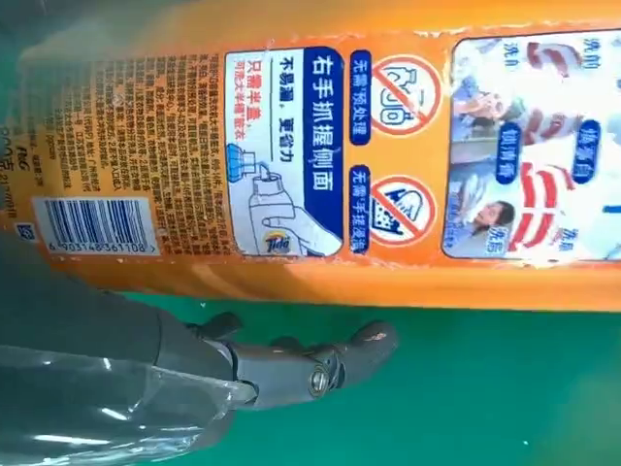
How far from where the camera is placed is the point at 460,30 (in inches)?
3.31

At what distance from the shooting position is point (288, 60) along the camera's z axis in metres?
0.09

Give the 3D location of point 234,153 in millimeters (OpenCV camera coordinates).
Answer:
(-16, -16, 87)

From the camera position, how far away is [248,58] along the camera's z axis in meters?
0.09

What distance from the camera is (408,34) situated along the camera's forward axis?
8.5 centimetres

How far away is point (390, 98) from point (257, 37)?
0.102 feet

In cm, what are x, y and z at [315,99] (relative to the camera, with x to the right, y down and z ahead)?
(0.1, -2.8, 8.8)

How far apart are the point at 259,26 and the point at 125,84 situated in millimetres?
32

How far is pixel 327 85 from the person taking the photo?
8.7cm

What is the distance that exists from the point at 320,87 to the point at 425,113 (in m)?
0.02

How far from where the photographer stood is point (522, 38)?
8.3cm

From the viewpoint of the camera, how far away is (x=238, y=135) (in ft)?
0.29

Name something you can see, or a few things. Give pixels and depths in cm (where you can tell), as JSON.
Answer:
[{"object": "bottle label", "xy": [316, 155], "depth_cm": 8.7}, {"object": "clear plastic cover", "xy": [54, 407]}]

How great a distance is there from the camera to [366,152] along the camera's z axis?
8.7cm

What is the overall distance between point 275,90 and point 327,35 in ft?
0.05
